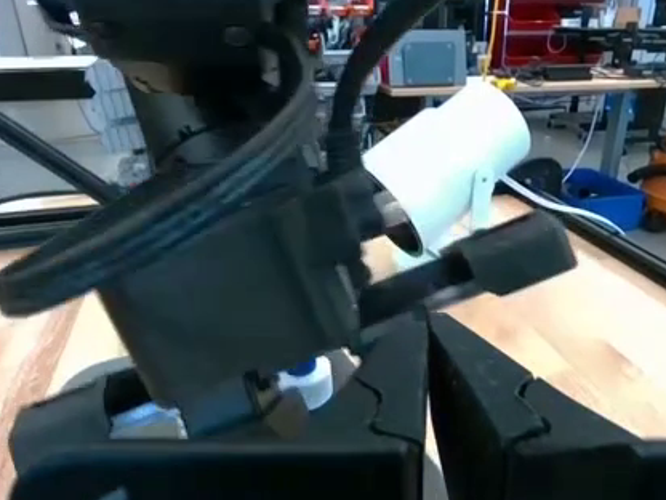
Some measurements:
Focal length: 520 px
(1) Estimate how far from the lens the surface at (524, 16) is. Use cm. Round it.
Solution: 352 centimetres, roughly.
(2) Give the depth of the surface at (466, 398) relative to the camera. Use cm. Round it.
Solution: About 7 centimetres from the camera.
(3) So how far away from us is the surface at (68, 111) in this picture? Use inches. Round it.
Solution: Close to 137 inches.
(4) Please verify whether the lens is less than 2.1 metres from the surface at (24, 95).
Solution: No
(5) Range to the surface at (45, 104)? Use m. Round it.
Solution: The camera is 3.46 metres from the surface at (45, 104).
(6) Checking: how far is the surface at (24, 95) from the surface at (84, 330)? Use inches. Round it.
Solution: Close to 137 inches.
